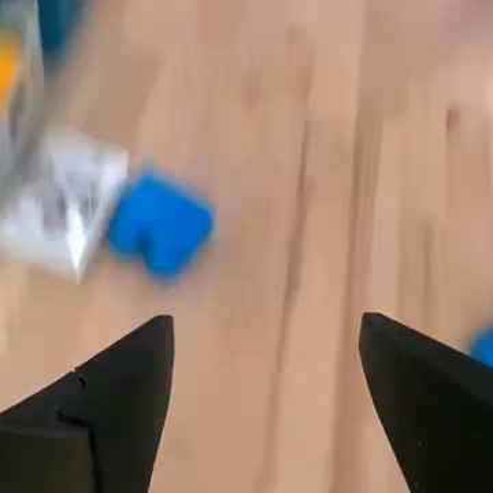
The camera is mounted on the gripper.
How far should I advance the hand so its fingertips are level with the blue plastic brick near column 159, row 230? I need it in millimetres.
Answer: 199 millimetres
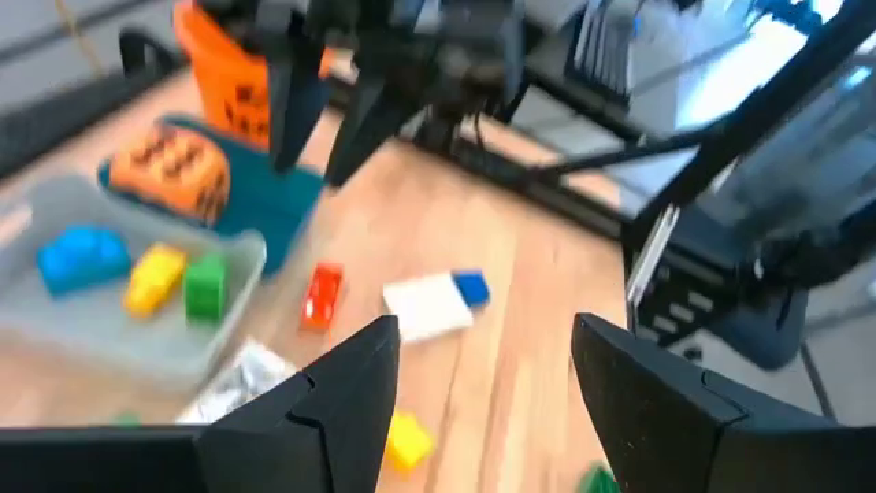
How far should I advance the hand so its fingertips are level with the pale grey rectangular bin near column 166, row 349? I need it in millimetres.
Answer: 240 millimetres
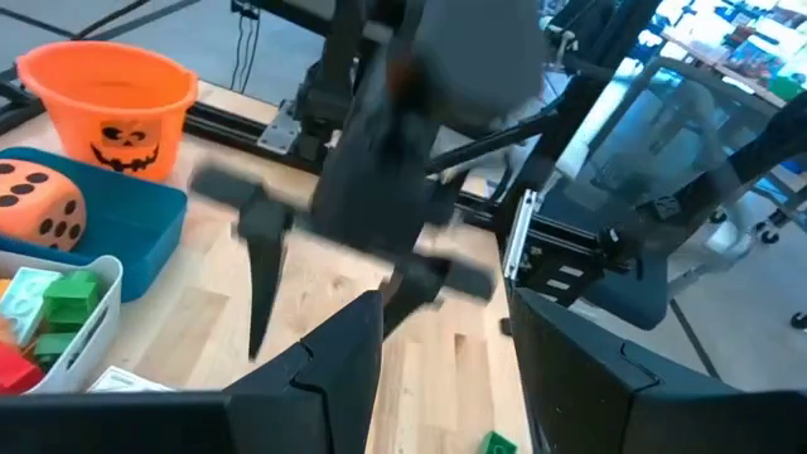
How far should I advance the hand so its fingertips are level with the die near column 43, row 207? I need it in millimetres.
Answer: 265 millimetres
